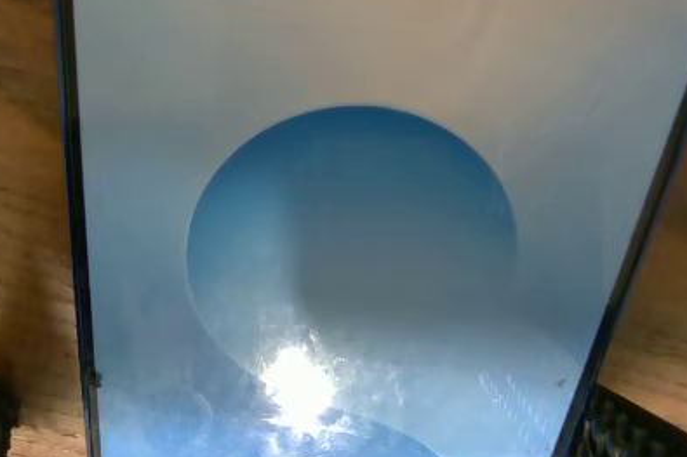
Relative to the TCP, is the phone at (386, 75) off to the right?
yep
Point the gripper at the phone: going by the camera picture, up or down?
Go up.
